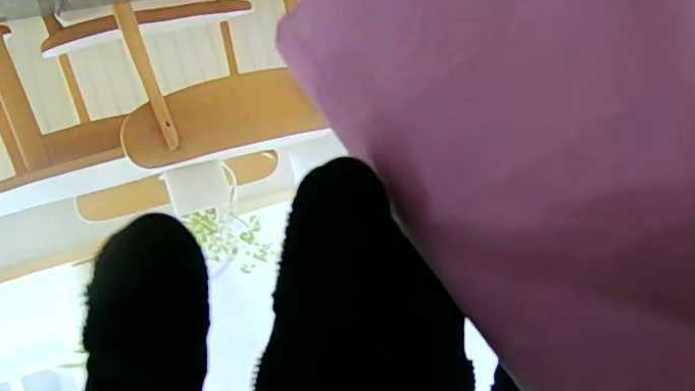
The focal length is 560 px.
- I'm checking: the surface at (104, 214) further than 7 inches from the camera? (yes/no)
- yes
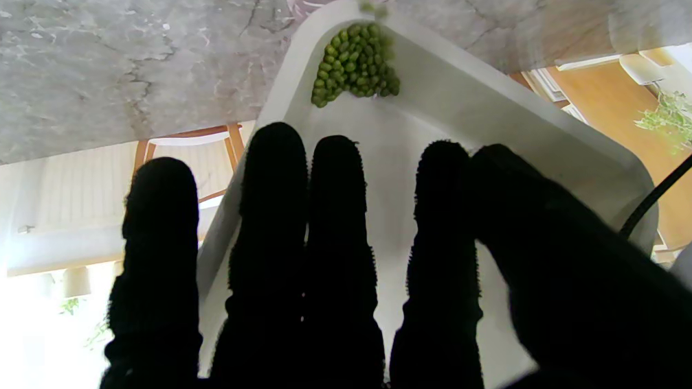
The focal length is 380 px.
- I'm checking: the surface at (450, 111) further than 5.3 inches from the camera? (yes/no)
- yes
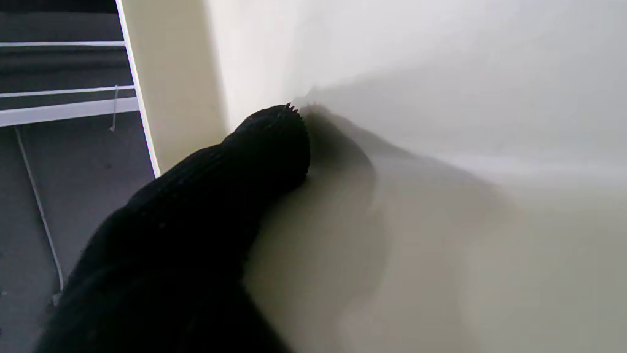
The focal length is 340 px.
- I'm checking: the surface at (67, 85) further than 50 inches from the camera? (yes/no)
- yes
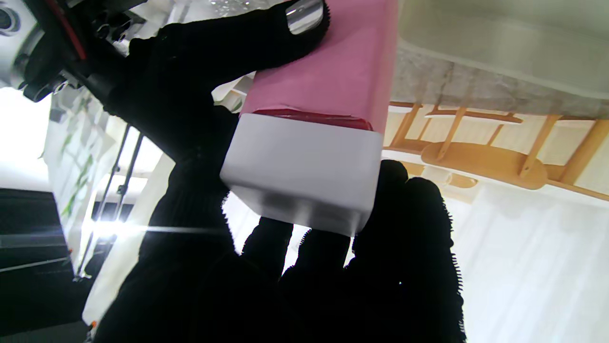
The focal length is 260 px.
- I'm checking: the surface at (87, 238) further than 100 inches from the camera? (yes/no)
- no
